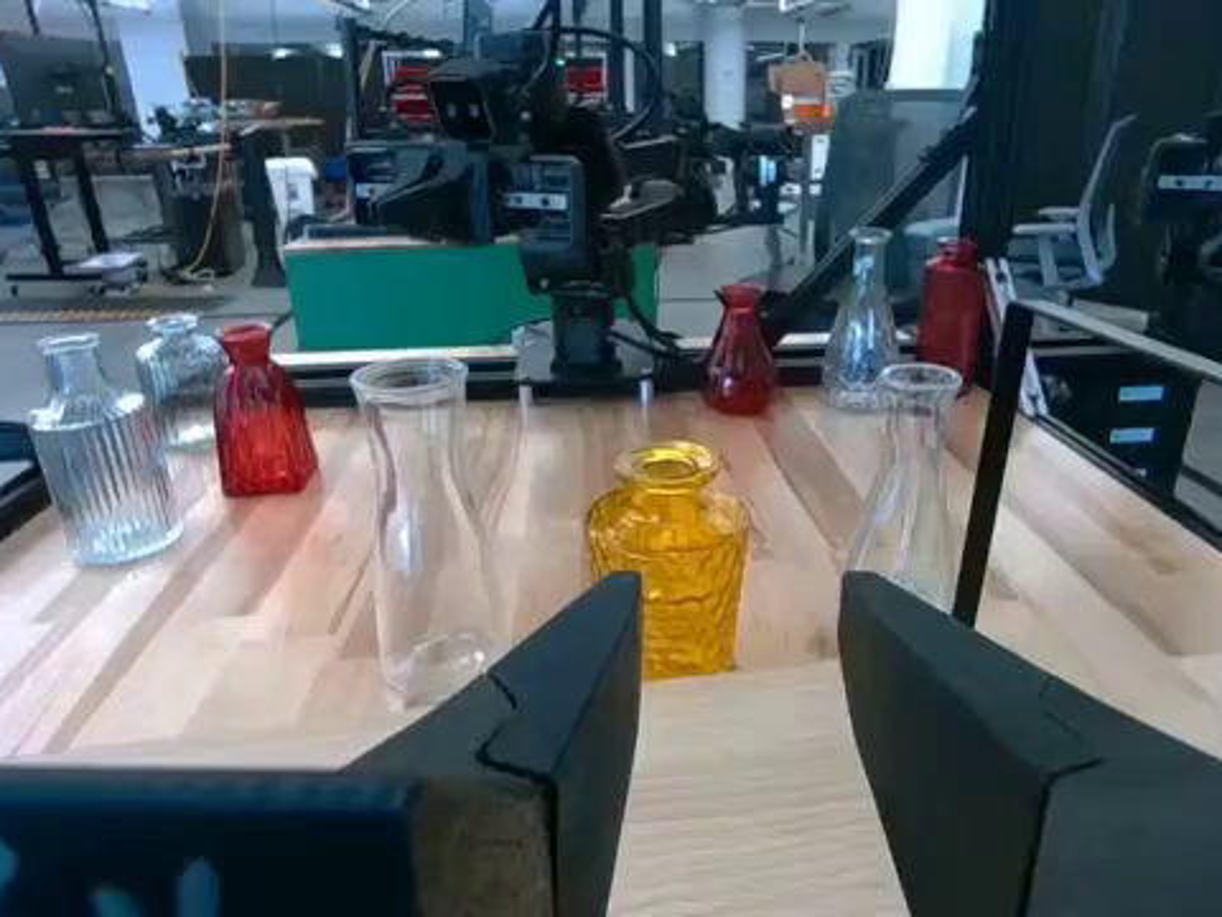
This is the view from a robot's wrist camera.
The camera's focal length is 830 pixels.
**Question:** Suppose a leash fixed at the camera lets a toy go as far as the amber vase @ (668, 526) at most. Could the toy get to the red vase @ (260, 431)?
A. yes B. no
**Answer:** B.

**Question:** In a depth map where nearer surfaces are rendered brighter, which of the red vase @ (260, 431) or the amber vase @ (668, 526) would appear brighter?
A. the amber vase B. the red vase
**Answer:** A.

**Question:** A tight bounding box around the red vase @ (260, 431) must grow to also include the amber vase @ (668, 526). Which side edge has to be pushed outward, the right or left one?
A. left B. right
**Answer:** B.

